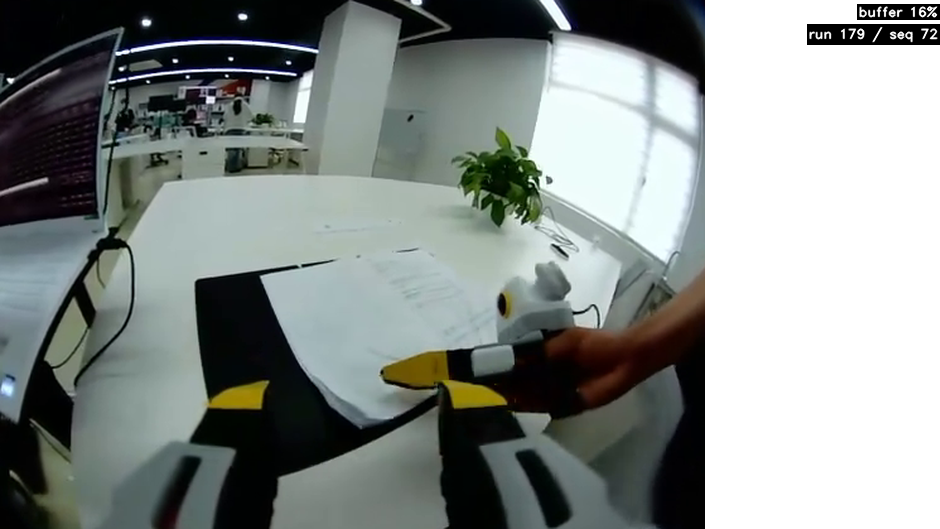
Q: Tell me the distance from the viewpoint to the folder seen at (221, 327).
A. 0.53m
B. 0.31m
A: B. 0.31m
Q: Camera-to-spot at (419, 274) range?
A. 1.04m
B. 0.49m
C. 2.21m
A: B. 0.49m
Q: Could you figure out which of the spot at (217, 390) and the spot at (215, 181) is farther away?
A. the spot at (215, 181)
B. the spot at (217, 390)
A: A. the spot at (215, 181)
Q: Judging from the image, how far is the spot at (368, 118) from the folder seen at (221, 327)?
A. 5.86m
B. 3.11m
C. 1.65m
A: B. 3.11m
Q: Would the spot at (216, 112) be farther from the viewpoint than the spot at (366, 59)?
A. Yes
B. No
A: A. Yes
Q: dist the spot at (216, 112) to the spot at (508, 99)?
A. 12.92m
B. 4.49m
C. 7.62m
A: B. 4.49m
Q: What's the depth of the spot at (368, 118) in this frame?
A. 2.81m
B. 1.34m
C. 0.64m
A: A. 2.81m
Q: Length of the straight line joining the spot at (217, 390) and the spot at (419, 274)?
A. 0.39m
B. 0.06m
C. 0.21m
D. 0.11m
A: A. 0.39m
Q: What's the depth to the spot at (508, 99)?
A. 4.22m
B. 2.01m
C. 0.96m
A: B. 2.01m
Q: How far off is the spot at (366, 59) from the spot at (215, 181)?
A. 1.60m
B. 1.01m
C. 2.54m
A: C. 2.54m
